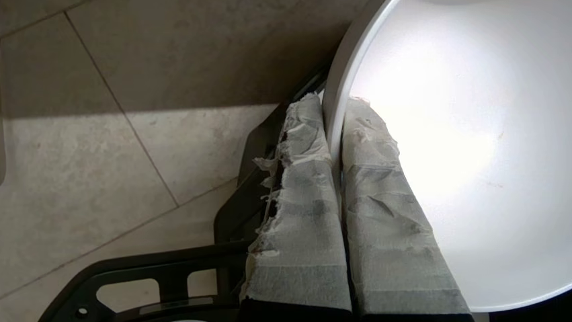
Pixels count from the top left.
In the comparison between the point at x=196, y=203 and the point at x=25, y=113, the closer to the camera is the point at x=25, y=113.
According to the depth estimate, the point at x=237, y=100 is 67.2 centimetres from the camera.
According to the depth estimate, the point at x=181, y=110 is 65.7 centimetres from the camera.
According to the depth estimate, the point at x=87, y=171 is 65.2 centimetres from the camera.
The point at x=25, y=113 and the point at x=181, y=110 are 21.1 centimetres apart.
